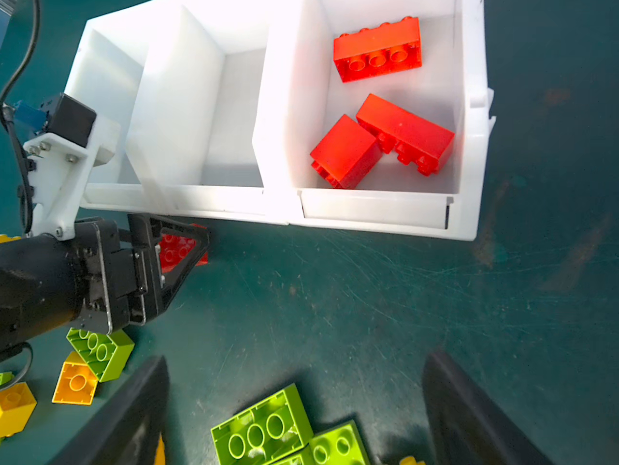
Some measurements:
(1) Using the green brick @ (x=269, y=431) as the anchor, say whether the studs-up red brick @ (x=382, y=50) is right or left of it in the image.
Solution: right
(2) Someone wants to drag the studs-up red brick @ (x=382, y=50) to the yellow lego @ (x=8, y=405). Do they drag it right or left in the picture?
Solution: left
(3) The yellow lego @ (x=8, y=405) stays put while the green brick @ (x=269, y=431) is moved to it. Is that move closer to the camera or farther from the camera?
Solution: farther
